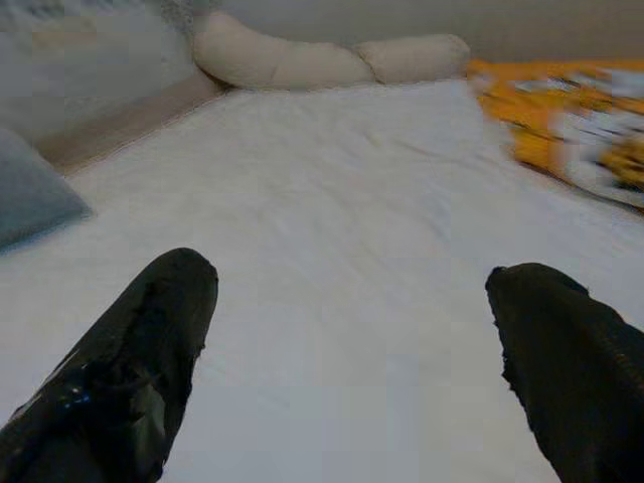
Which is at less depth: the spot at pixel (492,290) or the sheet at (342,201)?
The spot at pixel (492,290), it seems.
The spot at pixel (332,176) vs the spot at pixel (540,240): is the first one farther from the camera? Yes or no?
Yes.
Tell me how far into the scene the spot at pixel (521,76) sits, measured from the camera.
Close to 0.933 metres.
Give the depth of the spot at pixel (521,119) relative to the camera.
Roughly 0.714 metres from the viewpoint.
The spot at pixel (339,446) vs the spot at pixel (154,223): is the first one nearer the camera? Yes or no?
Yes.
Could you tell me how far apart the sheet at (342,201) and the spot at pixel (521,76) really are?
My estimate is 0.668 metres.
